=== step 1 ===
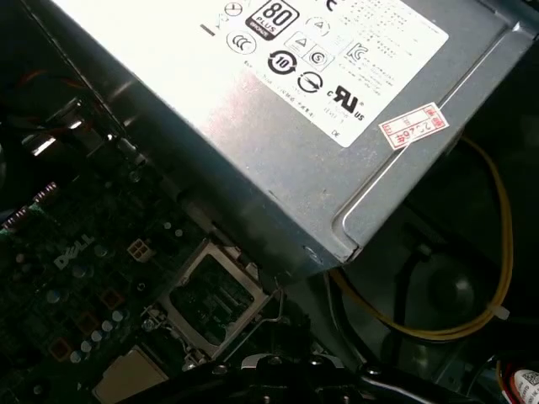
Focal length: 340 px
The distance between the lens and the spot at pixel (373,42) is 8 centimeters.
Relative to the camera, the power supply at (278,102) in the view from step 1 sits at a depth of 8 centimeters.
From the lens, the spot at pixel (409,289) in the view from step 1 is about 22 centimeters away.
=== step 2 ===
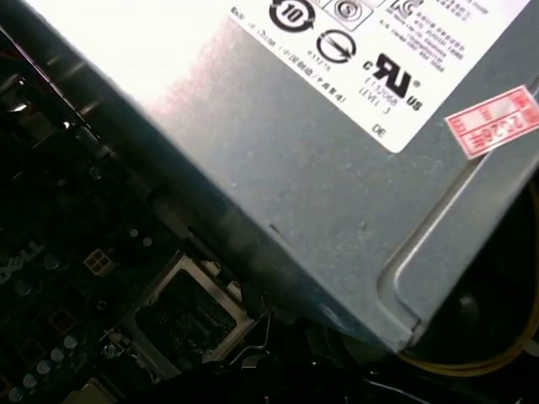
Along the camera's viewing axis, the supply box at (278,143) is 4 centimeters out.
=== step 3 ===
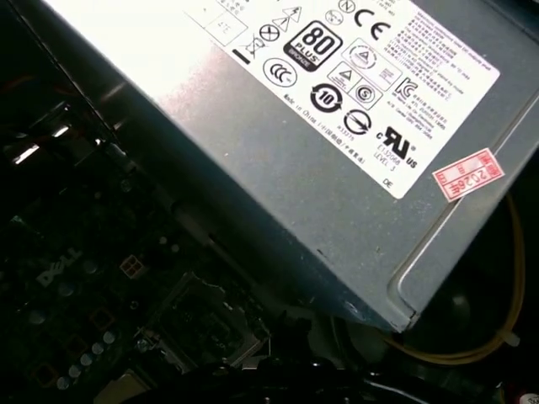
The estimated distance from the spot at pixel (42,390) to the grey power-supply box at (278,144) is 19 centimeters.
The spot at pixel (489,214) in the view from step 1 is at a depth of 17 centimeters.
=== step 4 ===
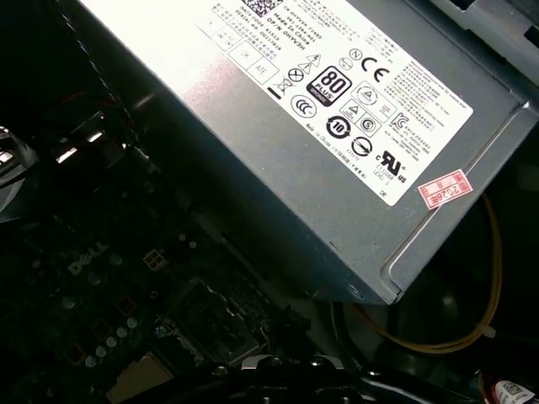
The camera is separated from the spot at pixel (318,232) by 8 centimeters.
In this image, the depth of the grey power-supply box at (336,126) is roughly 9 centimeters.
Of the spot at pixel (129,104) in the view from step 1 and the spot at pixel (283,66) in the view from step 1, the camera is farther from the spot at pixel (129,104) in the view from step 1.
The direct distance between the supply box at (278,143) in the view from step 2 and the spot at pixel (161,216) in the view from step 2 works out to 16 centimeters.
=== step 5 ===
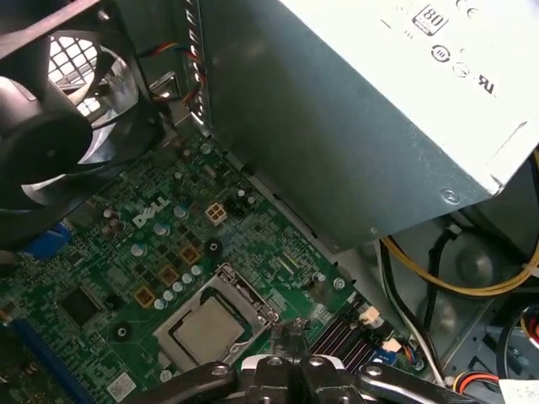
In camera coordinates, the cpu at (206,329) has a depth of 20 centimeters.
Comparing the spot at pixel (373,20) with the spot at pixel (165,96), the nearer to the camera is the spot at pixel (373,20).
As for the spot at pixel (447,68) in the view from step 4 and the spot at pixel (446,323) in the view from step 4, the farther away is the spot at pixel (446,323) in the view from step 4.
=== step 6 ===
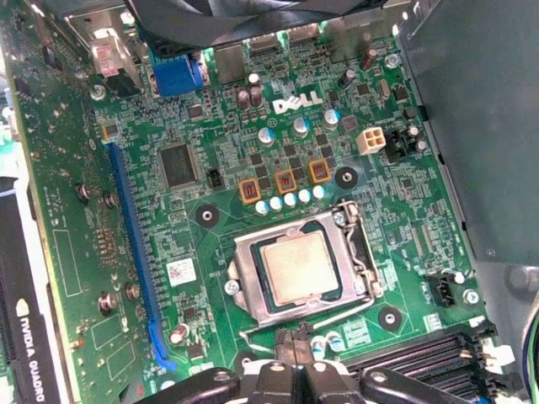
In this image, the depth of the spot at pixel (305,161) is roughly 18 centimeters.
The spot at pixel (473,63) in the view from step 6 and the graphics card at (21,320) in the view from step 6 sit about 20 centimeters from each other.
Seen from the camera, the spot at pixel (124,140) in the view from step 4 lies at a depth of 21 centimeters.
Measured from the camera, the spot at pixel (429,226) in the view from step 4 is 9 centimeters away.
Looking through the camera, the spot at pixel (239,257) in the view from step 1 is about 18 centimeters away.
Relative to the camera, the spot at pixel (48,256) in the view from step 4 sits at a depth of 21 centimeters.
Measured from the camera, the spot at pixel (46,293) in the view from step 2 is 16 centimeters away.
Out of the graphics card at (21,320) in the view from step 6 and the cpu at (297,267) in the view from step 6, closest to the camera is the graphics card.
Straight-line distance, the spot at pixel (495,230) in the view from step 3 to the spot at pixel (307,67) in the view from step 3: 15 centimeters.
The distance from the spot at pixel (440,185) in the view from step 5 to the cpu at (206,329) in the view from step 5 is 16 centimeters.
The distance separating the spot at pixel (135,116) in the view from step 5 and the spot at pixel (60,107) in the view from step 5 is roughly 4 centimeters.
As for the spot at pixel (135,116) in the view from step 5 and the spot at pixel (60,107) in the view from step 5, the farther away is the spot at pixel (135,116) in the view from step 5.
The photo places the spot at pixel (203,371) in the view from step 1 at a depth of 10 centimeters.
